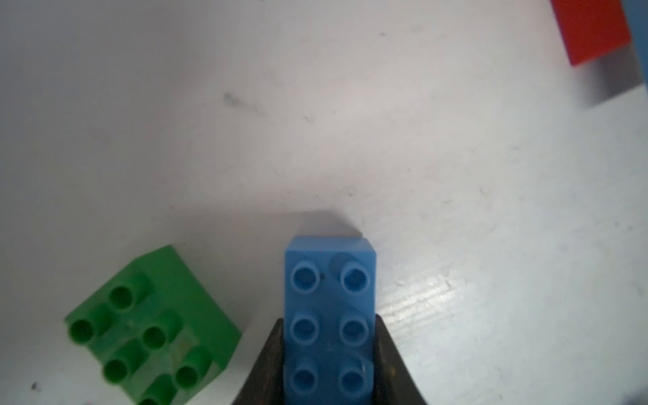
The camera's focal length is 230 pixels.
From the fingertips, the distance to the green brick seen at 154,326 comes to 6.0cm.
